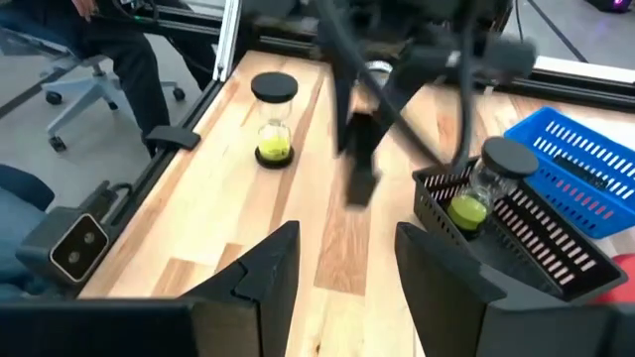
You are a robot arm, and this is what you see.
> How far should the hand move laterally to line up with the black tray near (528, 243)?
The left/right gap between the gripper fingers and the black tray near (528, 243) measures 20.0 centimetres to the right.
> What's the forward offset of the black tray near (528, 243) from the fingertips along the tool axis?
Looking down the gripper's axis, the fingertips are behind the black tray near (528, 243) by 18.4 centimetres.
